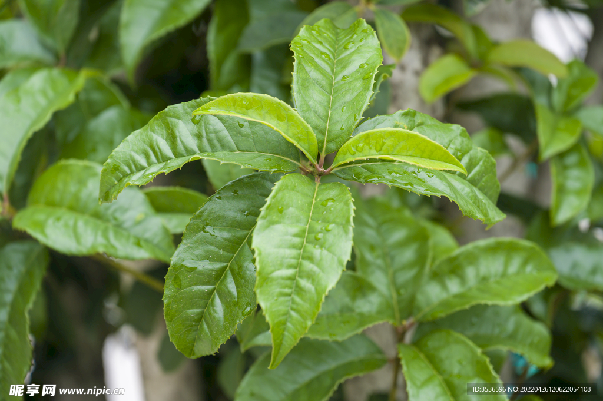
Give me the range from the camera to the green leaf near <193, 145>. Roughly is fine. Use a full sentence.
In camera coordinates, the green leaf near <193, 145> has a depth of 22 centimeters.
